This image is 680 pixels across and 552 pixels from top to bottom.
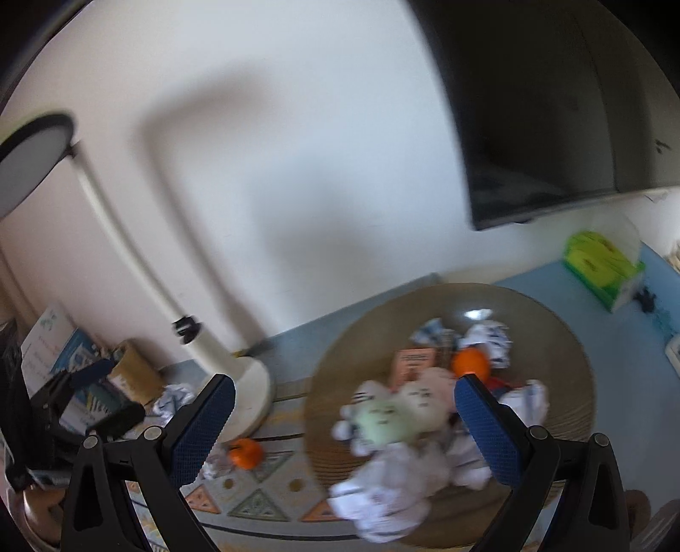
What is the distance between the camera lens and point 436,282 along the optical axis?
38.7 centimetres

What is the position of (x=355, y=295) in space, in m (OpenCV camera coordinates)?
(0.020, -0.008, 0.393)

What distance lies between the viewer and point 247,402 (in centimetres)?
35.7

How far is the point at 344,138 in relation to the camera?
0.858 ft

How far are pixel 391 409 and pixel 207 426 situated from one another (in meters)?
0.171

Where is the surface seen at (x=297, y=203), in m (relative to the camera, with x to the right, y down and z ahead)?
(-0.056, -0.121, 0.306)

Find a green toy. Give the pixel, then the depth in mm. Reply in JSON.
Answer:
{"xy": [383, 421], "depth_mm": 205}

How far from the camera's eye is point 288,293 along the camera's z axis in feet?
1.267

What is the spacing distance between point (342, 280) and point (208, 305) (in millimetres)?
224

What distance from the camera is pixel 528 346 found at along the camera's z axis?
9.73 inches

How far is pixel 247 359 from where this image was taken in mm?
428

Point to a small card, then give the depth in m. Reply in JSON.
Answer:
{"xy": [415, 363], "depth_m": 0.294}

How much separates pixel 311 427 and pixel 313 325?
8.03 inches

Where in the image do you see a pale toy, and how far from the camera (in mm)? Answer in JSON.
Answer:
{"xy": [425, 399], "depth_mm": 221}

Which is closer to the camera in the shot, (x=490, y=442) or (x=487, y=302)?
(x=490, y=442)

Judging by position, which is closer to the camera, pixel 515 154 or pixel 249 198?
pixel 515 154

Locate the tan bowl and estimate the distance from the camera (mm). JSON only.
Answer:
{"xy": [553, 340], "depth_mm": 219}

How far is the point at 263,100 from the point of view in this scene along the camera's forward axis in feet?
0.749

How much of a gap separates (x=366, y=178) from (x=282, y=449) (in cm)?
35.7

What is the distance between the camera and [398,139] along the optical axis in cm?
26.2

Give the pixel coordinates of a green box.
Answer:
[599, 263]

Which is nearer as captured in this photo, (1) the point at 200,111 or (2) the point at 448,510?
(2) the point at 448,510

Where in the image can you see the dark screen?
[553,106]
